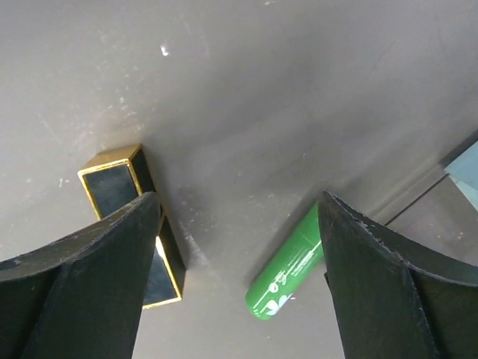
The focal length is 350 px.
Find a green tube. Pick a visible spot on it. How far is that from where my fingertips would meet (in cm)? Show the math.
Where the fingertips would meet: pixel (238, 199), depth ~ 14.9 cm
Green tube: pixel (299, 255), depth ~ 17.1 cm
Forward = object depth - fingertip depth = 17.1 - 14.9 = 2.2 cm
Right of the fingertips ~ 2.9 cm
Down from the fingertips ~ 3.1 cm
Distance = sqrt(forward**2 + right**2 + down**2) = sqrt(2.2**2 + 2.9**2 + 3.1**2) = 4.8 cm
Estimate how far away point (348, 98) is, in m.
0.166
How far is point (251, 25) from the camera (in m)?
0.153
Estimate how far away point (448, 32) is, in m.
0.160
